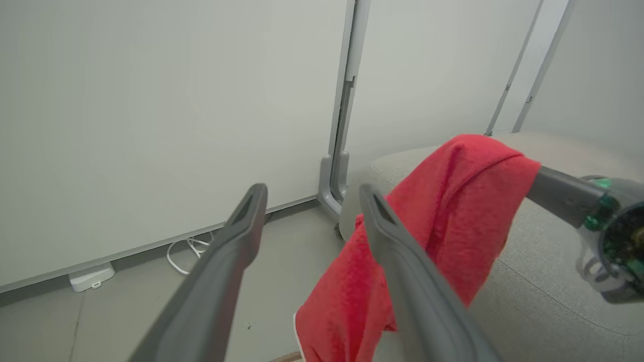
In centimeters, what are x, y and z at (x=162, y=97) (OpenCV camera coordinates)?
(-33.9, -16.1, 52.0)

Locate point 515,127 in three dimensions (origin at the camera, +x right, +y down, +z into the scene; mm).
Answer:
(1064, -246, 1325)

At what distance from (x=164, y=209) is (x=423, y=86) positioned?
97.2 cm

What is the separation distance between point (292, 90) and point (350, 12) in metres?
0.264

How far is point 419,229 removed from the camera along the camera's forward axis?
0.161m

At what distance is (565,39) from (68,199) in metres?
1.840

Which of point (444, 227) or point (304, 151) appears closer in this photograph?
point (444, 227)

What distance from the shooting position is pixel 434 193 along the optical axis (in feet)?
0.521

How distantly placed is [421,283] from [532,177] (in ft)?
0.397

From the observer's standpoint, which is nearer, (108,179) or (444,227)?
(444,227)

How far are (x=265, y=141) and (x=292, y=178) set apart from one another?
174 mm

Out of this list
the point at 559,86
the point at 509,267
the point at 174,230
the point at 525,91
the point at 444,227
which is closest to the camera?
the point at 444,227

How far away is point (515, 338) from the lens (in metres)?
0.327

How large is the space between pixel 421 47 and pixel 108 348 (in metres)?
1.195

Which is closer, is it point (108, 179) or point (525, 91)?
point (108, 179)

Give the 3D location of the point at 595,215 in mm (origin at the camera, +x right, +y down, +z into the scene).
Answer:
(137, 22, 116)

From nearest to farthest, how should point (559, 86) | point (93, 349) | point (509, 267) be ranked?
point (509, 267) → point (93, 349) → point (559, 86)

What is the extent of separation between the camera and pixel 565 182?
0.417 feet

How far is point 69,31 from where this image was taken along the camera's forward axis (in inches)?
15.61

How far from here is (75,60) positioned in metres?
0.417

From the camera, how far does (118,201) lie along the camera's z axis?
0.563 m

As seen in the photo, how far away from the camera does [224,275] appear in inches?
2.59

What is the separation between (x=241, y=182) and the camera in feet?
2.369
